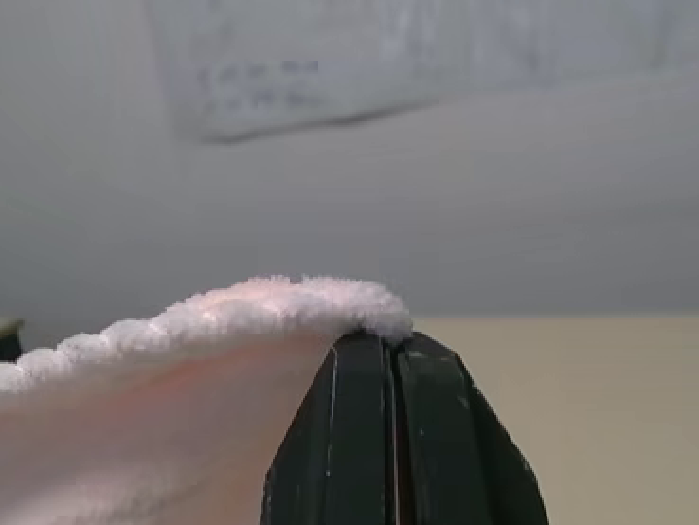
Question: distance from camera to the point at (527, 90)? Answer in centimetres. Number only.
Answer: 112.5

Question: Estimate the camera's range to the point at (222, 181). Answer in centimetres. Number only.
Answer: 137.2

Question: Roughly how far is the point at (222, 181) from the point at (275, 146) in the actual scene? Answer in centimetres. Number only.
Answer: 13.3

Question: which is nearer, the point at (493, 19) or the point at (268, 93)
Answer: point at (493, 19)

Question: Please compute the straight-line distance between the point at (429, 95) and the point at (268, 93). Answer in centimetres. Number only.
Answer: 28.5

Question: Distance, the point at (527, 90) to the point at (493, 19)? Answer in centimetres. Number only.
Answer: 11.4

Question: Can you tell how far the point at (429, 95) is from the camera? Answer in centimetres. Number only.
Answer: 118.1

